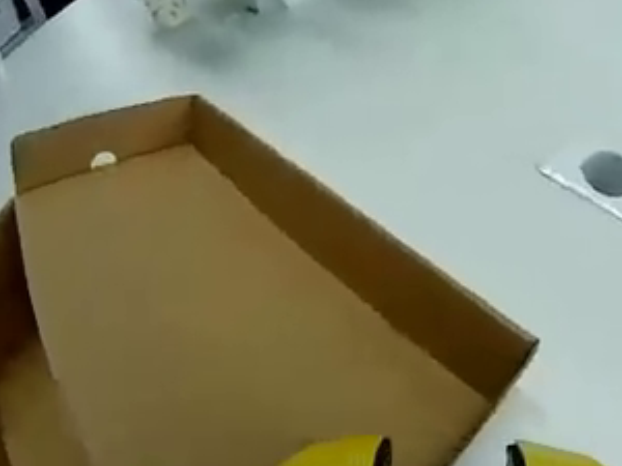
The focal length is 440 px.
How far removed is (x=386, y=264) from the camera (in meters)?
0.204

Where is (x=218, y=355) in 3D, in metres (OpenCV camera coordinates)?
(-0.045, 0.054, 0.194)

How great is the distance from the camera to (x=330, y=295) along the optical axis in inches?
8.92

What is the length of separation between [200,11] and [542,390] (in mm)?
656

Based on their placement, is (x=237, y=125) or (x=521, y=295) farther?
(x=237, y=125)

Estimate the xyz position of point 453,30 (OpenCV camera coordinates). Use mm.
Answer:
(128, -202, 381)

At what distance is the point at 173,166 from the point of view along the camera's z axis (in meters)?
0.311

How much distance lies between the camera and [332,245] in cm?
23.1

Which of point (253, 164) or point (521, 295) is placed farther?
point (253, 164)

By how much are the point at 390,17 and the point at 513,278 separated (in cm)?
33.1

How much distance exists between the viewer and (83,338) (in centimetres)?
19.1

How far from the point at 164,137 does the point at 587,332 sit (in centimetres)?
31.6

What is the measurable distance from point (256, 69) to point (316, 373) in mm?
333

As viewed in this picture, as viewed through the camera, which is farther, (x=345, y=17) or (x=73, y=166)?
(x=345, y=17)

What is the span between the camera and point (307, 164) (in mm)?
313

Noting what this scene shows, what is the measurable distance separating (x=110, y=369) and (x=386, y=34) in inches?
14.82

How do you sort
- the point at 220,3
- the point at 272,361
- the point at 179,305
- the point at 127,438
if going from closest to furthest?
the point at 127,438 → the point at 272,361 → the point at 179,305 → the point at 220,3

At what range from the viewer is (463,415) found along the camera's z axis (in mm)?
171

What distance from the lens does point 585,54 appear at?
0.313 m

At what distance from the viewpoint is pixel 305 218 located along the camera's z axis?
0.802 ft

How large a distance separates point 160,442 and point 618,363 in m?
0.213

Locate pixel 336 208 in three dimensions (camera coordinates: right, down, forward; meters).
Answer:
(0.013, -0.012, 0.221)

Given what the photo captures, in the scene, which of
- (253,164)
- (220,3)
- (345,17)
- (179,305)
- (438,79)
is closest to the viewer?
(179,305)
